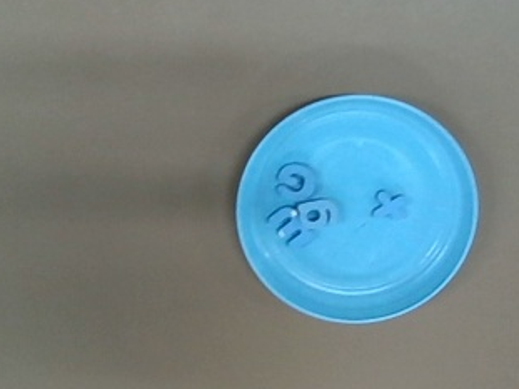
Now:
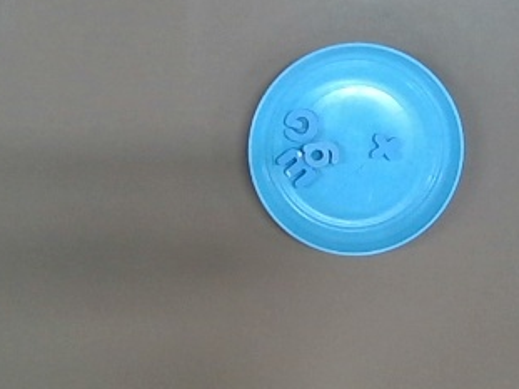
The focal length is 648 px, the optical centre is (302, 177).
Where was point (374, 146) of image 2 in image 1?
[377, 204]
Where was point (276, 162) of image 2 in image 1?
[267, 221]
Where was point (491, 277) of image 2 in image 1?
[504, 341]
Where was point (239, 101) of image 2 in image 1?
[226, 153]
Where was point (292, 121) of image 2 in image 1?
[286, 177]
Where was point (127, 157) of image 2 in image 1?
[102, 214]
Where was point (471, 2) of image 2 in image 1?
[489, 44]
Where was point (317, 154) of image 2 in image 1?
[314, 214]
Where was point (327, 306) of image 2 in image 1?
[325, 370]
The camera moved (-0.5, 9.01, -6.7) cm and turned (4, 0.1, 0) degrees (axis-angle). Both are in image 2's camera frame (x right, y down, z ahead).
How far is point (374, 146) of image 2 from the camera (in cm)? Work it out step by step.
Match in image 1: (377, 204)
Lens distortion: small
Without the rotation = (377, 204) rotated by (-4, -0.1, 0) degrees = (376, 250)
Shift in y = 250 - 146 = 104 px
Pixels from centre = 250 - 177 = 73 px
Depth = (focal length · move down - pixels from centre · move ahead) / shift = (648 · 9.01 - 73 · (-6.7)) / 104 = (5838.48 - (-489.1)) / 104 = 6327.58 / 104 = 60.8 cm
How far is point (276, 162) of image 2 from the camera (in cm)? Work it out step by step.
Match in image 1: (267, 221)
Lens distortion: small
Without the rotation = (267, 221) rotated by (-4, -0.1, 0) degrees = (266, 267)
Shift in y = 267 - 162 = 105 px
Pixels from centre = 267 - 177 = 90 px
Depth = (focal length · move down - pixels from centre · move ahead) / shift = (648 · 9.01 - 90 · (-6.7)) / 105 = (5838.48 - (-603)) / 105 = 6441.48 / 105 = 61.3 cm
